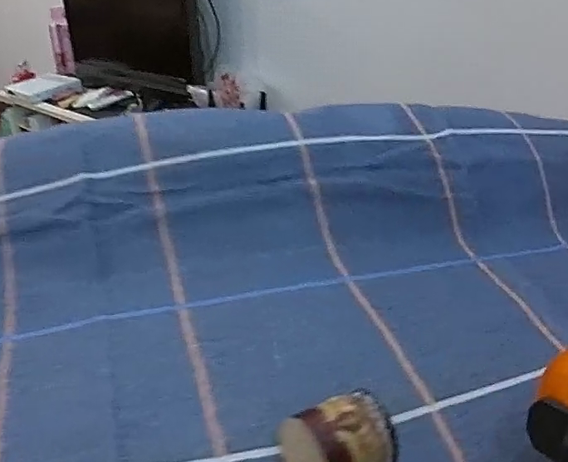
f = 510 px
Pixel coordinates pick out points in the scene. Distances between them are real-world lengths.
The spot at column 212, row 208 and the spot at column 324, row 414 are 6.1 in apart.
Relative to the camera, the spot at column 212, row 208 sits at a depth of 11.1 in.
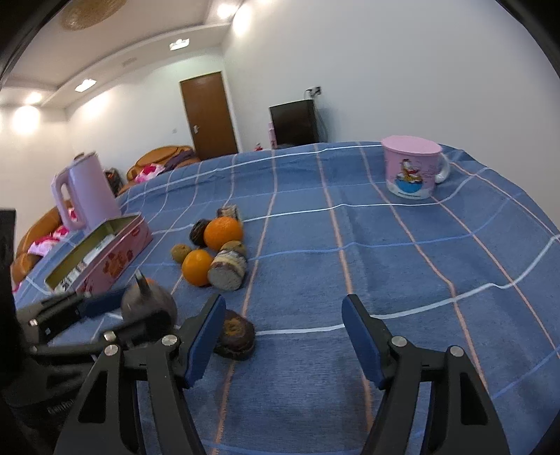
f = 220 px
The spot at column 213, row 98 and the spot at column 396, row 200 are 177.7 in apart.
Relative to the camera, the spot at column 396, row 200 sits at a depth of 11.4 in.
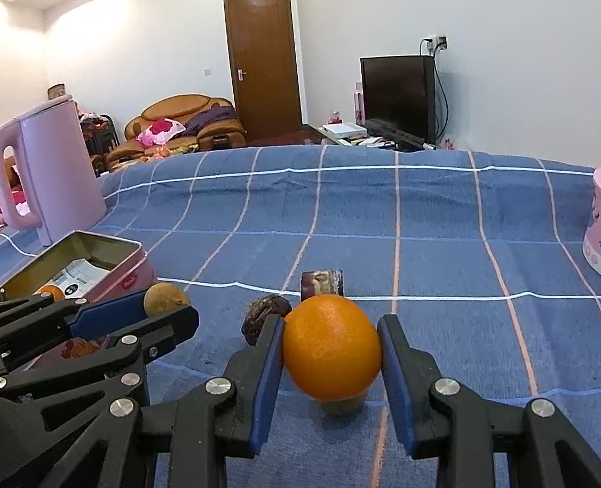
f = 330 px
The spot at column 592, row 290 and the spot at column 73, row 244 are 20.9 in apart.
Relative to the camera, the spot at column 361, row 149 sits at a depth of 14.9 in.
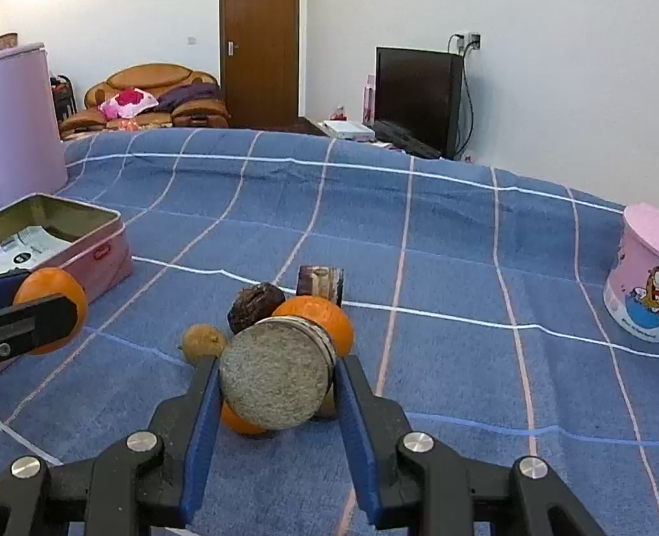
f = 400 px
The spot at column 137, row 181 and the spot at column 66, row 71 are 167.2 in apart.
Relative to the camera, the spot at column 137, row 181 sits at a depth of 17.1 in.
